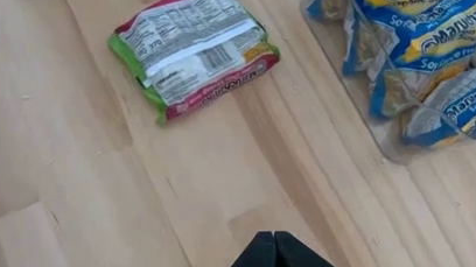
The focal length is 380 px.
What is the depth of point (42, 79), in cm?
35.1
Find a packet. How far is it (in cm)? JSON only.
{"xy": [193, 48], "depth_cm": 35.4}
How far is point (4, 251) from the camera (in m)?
0.306
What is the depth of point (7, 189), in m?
0.319
